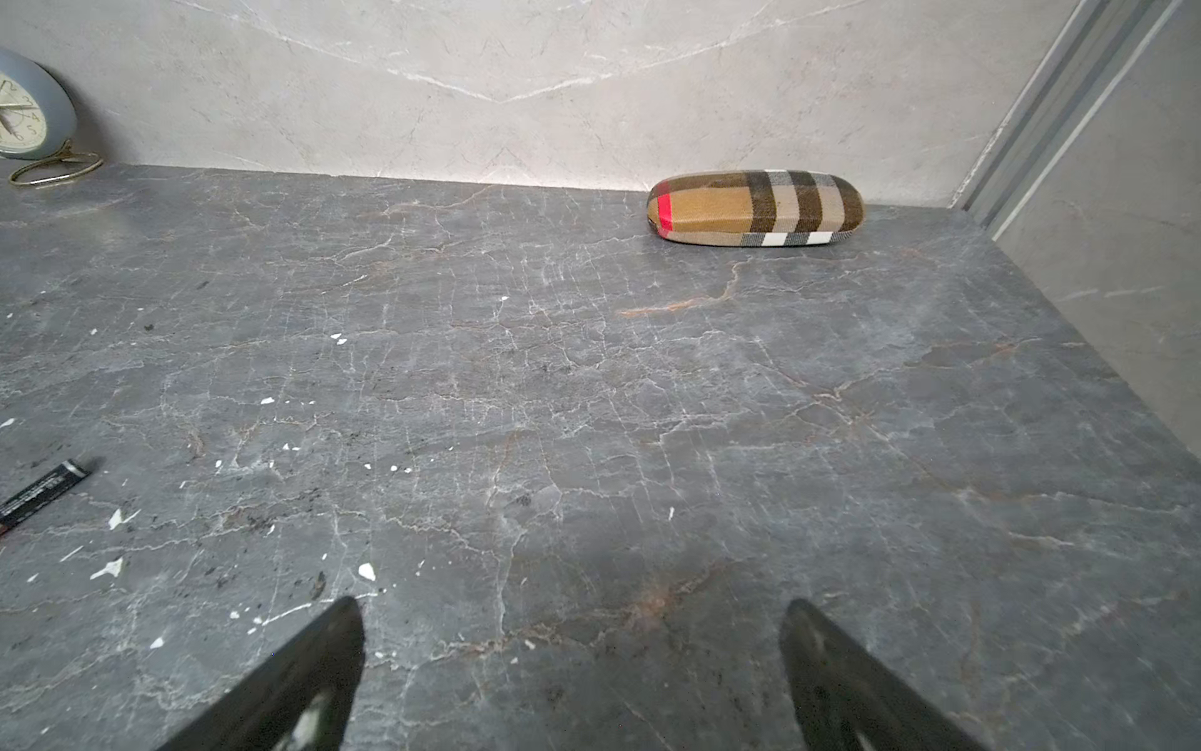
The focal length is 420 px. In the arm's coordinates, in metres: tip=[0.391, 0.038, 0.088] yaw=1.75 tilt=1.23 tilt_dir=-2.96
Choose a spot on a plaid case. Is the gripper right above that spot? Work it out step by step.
Plaid case: at (757, 207)
Where the gripper would land: (571, 689)
Offset right in the picture ≈ 0.138 m
Offset up in the picture ≈ 0.272 m
Picture right, in the arm's axes = (cos(yaw), sin(yaw)) = (cos(1.75), sin(1.75)) = (-0.178, 0.984)
Picture up, in the arm's axes = (-sin(yaw), cos(yaw)) = (-0.984, -0.178)
Move = offset right * picture right + offset up * picture up = 0.138 * (-0.178, 0.984) + 0.272 * (-0.984, -0.178) = (-0.292, 0.087) m
Target = tip + move = (0.391, 0.038) + (-0.292, 0.087) = (0.099, 0.125) m
Length of the move = sqrt((-0.292)^2 + 0.087^2) = 0.305 m
Lined up (within 0.02 m)? 0.305 >= 0.02, so no
